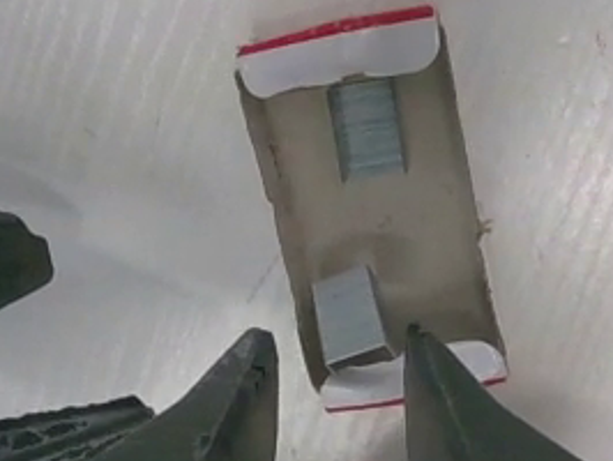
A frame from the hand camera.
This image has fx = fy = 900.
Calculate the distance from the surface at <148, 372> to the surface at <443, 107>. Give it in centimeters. 8.5 cm
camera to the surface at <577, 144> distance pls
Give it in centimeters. 17.1 cm
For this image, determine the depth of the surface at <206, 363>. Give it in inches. 7.6 in
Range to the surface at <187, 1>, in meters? 0.177 m
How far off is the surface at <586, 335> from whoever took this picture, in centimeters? 17.8 cm
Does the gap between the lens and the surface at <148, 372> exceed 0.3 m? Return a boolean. false
